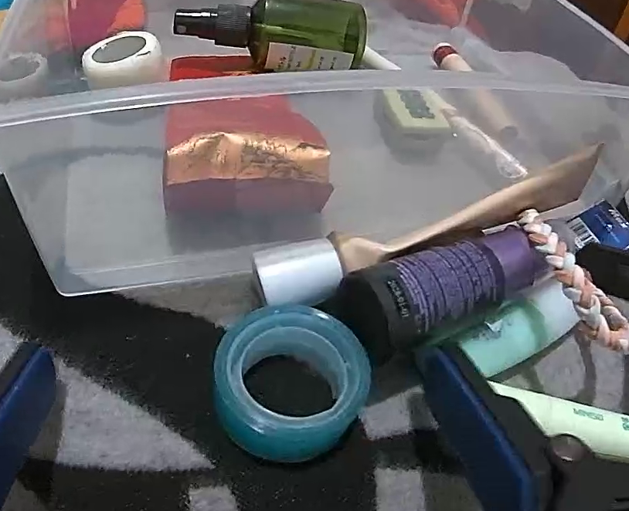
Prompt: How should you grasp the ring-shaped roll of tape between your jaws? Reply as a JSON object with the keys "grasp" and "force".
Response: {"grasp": "close the jaws on opposite outer sides of the ring, or pinch its wall with one jaw in the hole", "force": "gentle to moderate, so it doesn't get squashed"}

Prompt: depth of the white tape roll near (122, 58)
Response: 19.5 centimetres

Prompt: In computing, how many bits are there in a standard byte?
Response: Eight bits

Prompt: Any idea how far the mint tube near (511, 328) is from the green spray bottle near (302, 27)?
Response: 16.4 centimetres

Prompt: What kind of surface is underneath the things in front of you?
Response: Patterned black and grey fabric

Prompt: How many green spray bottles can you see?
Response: Just one

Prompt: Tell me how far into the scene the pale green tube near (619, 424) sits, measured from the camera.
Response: 11.8 centimetres

